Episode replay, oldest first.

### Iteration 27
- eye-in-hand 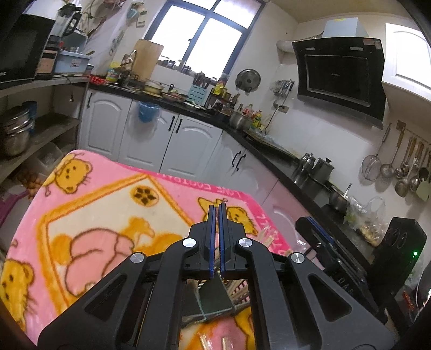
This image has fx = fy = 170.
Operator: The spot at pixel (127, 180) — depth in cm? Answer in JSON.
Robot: {"result_cm": 47.5}

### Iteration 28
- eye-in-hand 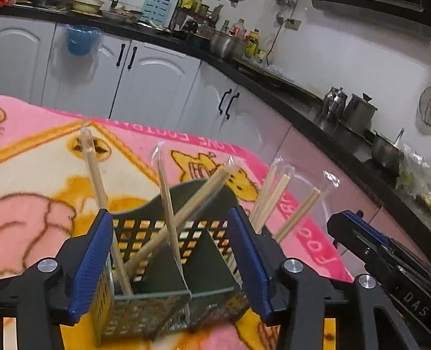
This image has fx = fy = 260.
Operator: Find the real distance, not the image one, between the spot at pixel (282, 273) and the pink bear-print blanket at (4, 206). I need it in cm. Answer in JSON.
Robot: {"result_cm": 35.0}

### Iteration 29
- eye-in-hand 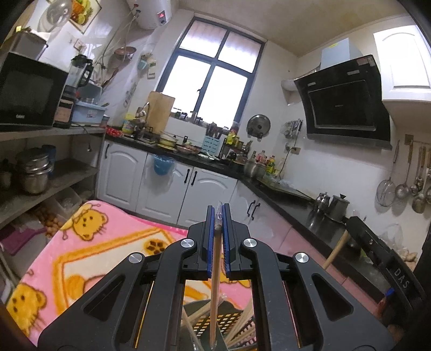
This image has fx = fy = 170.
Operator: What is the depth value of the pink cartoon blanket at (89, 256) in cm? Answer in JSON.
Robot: {"result_cm": 29.7}
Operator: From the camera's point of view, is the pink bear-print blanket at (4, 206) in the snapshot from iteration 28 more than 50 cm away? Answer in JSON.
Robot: {"result": false}
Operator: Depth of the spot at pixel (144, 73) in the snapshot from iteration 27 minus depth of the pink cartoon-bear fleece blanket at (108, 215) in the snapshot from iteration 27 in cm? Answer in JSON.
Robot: {"result_cm": 108.1}
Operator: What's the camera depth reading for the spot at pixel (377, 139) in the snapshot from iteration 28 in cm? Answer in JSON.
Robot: {"result_cm": 63.4}
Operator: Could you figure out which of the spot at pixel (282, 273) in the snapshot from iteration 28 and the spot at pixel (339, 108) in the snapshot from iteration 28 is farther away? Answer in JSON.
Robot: {"result": "spot at pixel (339, 108) in the snapshot from iteration 28"}
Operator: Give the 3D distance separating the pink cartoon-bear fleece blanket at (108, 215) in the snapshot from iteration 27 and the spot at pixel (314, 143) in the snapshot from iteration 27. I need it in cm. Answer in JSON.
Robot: {"result_cm": 139.9}
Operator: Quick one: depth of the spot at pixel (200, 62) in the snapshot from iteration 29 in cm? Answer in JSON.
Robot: {"result_cm": 182.1}
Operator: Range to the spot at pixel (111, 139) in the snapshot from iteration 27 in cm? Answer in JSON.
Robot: {"result_cm": 119.3}
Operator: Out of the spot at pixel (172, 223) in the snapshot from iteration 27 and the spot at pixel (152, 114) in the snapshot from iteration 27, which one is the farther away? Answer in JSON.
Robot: {"result": "spot at pixel (152, 114) in the snapshot from iteration 27"}
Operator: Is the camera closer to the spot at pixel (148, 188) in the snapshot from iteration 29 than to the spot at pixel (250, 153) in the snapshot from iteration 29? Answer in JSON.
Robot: {"result": true}
